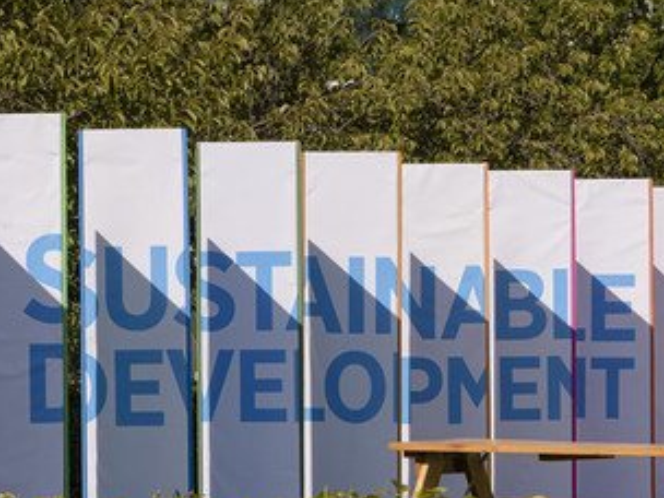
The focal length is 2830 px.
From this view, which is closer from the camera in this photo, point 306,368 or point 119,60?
point 306,368

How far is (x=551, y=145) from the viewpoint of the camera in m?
36.1

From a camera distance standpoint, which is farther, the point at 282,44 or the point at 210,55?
the point at 282,44

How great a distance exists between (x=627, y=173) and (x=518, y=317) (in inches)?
705

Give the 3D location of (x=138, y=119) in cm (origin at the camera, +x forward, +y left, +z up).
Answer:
(2542, 173, 116)

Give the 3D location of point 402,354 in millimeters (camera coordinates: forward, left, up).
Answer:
(18738, -471, -702)

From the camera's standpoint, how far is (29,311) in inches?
640

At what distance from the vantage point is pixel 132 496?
16761 mm

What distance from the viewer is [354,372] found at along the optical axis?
719 inches

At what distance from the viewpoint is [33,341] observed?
640 inches

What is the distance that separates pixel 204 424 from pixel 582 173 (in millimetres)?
20378

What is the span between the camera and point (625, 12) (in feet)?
253

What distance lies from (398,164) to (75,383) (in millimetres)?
5867

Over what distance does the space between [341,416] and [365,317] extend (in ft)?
2.14

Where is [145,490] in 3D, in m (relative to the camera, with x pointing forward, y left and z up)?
(16.84, 1.11, -1.44)

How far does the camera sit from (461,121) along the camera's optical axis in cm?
3530

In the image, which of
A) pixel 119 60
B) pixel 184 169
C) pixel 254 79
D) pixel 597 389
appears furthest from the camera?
pixel 254 79

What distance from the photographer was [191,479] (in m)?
17.2

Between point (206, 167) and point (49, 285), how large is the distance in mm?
1361

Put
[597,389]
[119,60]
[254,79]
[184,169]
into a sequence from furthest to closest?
[254,79], [119,60], [597,389], [184,169]

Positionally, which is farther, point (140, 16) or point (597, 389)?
point (140, 16)

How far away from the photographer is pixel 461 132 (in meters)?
35.2

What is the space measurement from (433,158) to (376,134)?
1554 mm
